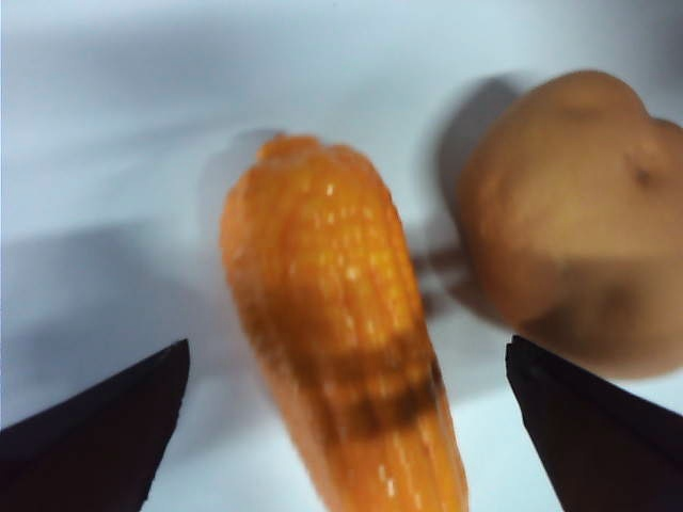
> What's the depth to the potato at pixel 576,213? Answer in cm. Roughly is fine. Digits only.
12
> Range to the surface at 49,317? Answer in cm. Roughly is fine. Digits only.
15
> how far away is the surface at 188,261 from the camera in this shot
Answer in cm. Roughly is fine. Digits only.
16
> Find the depth of the corn at pixel 342,353. Answer in cm. Roughly is fine. Digits only.
11
> What depth does the camera see the surface at 446,492 at? Answer in cm. Roughly is fine. Digits only.
11
> From where this photo was taken, how far away is the surface at 635,473? Answer in cm. Roughly is fine. Digits only.
8
> Say how far the corn at pixel 342,353 is from the surface at 202,237. Answer in cm. Roughly is fine. Digits only.
8
> Determine the distance from the surface at 188,261 to the potato at pixel 576,213. Answer in cm. Roughly is fine. Digits only.
12
